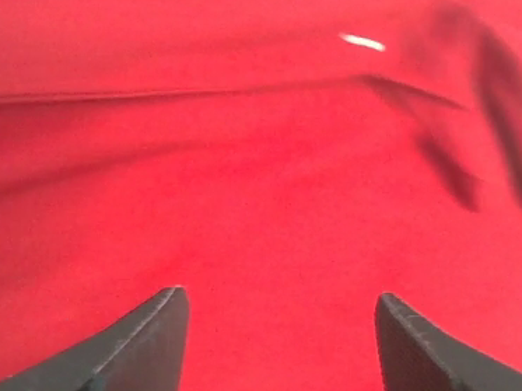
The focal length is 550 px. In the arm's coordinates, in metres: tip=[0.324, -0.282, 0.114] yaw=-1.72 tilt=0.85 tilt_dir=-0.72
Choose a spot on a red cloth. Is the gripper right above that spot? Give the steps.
Red cloth: at (114, 101)
Spot straight below the gripper: (167, 245)
Gap right in the picture ≈ -0.019 m
Gap up in the picture ≈ 0.056 m
Picture right, in the arm's axes = (cos(yaw), sin(yaw)) = (cos(-1.72), sin(-1.72)) = (-0.149, -0.989)
Picture up, in the arm's axes = (-sin(yaw), cos(yaw)) = (0.989, -0.149)
Move = gap right × picture right + gap up × picture up = -0.019 × (-0.149, -0.989) + 0.056 × (0.989, -0.149) = (0.058, 0.010) m
Goal = tip + move = (0.324, -0.282) + (0.058, 0.010) = (0.382, -0.272) m
Distance to move = √(0.058² + 0.010²) = 0.059 m
Lined up (within 0.02 m)? 0.059 ≥ 0.02, so no
